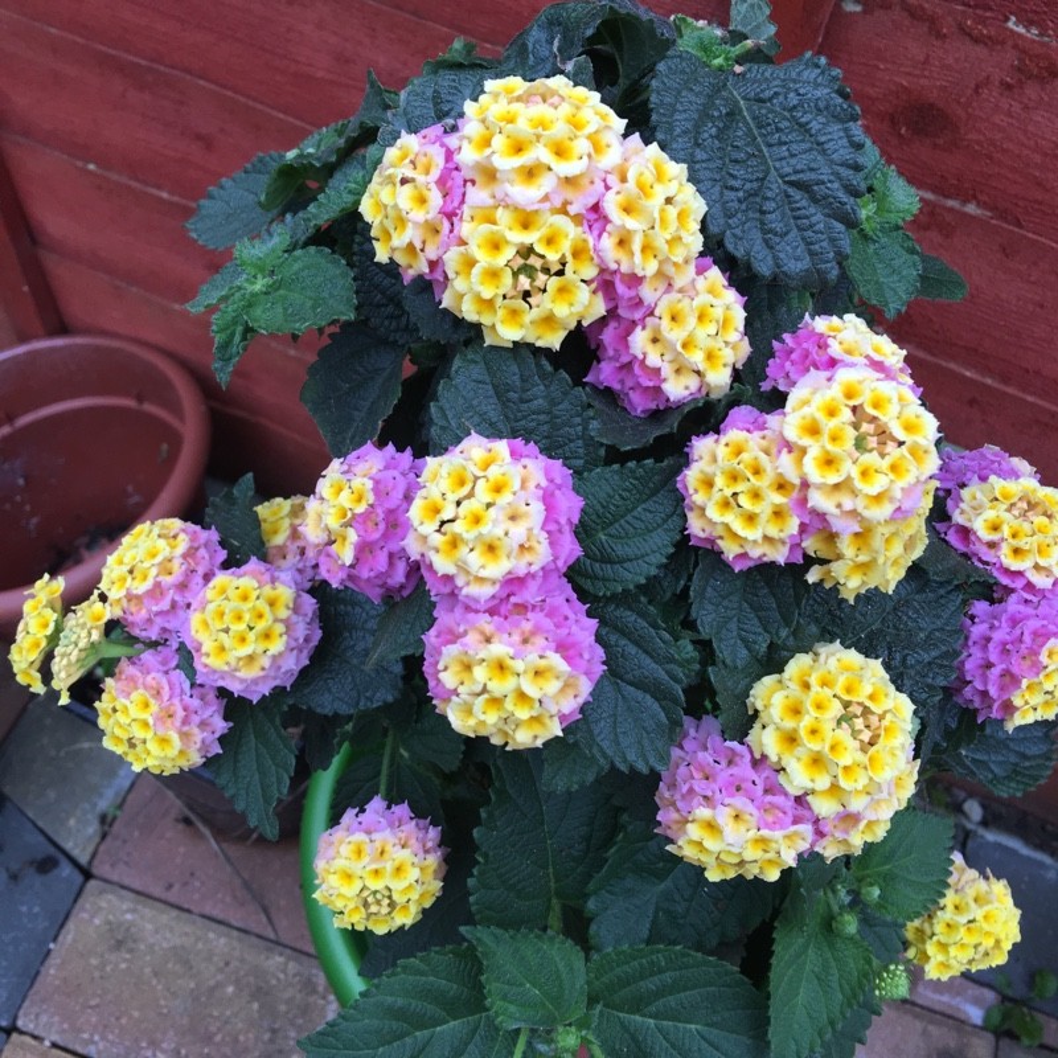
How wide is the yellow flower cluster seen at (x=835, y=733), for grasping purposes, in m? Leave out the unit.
0.046

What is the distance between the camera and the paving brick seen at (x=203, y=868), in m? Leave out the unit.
0.727

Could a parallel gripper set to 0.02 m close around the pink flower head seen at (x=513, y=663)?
no

